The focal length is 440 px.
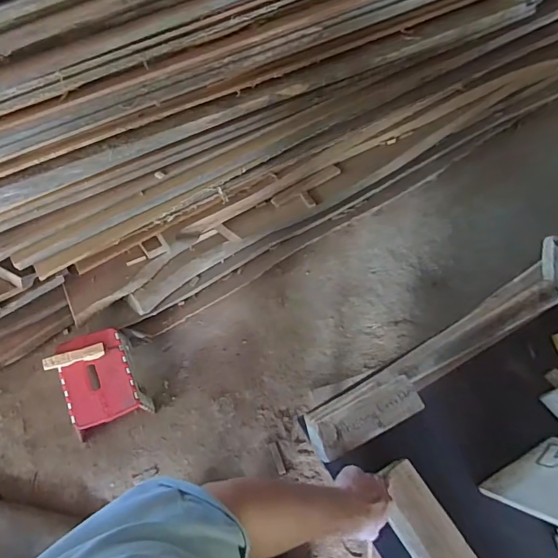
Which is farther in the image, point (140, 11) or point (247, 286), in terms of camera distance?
point (247, 286)

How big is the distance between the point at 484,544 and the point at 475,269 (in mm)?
1103

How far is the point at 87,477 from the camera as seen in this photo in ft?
4.249

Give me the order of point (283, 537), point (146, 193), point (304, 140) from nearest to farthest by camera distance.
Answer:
point (283, 537)
point (146, 193)
point (304, 140)

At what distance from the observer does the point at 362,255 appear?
5.910 feet

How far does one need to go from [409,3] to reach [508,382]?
1.197 meters

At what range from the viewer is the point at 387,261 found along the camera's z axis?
6.004ft

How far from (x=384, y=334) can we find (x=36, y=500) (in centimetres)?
129.0

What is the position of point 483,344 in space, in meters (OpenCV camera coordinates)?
(0.368, 0.123, 0.910)

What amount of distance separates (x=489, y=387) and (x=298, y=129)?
0.988m

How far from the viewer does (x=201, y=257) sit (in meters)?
1.503

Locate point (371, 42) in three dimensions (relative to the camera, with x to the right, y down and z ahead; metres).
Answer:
(0.280, -0.764, 1.494)

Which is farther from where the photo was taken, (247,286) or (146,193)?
(247,286)

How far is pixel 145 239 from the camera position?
136.3cm

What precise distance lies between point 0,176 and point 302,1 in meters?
1.034

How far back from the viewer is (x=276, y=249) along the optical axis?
5.349ft

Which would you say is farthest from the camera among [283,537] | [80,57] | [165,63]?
[165,63]

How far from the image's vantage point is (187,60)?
1240 millimetres

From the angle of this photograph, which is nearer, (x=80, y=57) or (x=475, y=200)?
(x=80, y=57)

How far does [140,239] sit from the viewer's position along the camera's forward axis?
4.451ft

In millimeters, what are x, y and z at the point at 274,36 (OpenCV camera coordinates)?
(-27, -724, 1326)

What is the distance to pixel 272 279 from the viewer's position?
1660mm

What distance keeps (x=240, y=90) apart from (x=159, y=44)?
27.4 cm
